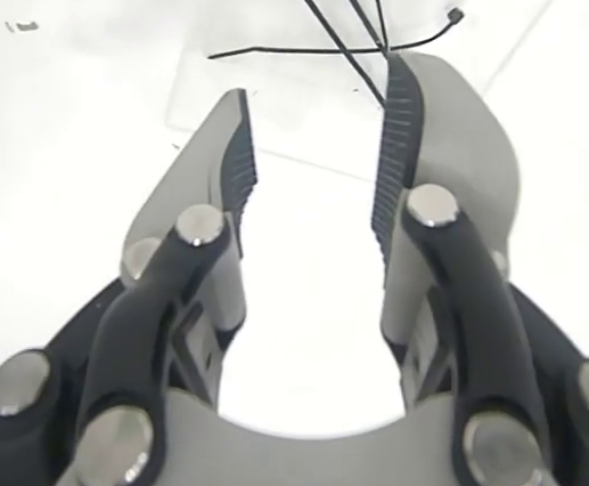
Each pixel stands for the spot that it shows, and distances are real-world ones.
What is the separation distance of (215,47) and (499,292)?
0.468 ft

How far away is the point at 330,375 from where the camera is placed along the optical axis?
0.379 m

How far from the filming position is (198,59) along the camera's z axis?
0.610ft

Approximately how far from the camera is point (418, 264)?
0.278 ft

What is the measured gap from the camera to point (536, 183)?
22.9 centimetres

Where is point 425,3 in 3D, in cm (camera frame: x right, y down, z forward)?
(4.6, -8.3, 16.2)

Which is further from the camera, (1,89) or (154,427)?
(1,89)

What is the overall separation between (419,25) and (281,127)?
71 mm

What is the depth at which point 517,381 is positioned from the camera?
0.070 m

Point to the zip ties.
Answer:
(349, 49)

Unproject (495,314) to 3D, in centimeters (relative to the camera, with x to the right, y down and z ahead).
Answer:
(2.8, 0.9, 7.6)

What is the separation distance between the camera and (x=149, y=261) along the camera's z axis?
0.091 metres

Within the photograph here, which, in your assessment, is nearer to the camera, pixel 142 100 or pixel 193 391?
pixel 193 391

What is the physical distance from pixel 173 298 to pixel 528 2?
0.156 meters

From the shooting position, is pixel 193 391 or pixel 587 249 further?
pixel 587 249

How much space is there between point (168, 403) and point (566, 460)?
4.9 cm

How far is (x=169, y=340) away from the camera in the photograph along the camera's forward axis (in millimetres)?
78

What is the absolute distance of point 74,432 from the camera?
0.253 feet
